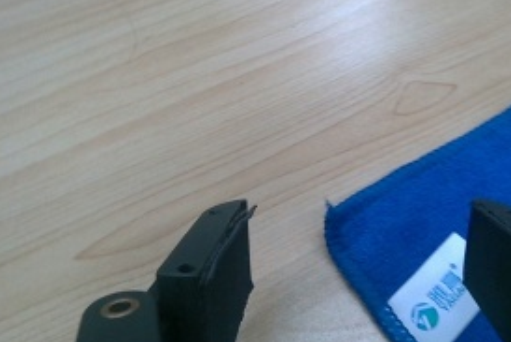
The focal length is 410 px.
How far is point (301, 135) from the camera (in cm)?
15.7
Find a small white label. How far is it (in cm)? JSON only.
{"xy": [435, 296], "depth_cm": 12.5}
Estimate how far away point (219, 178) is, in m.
0.147
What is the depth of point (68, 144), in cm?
15.5
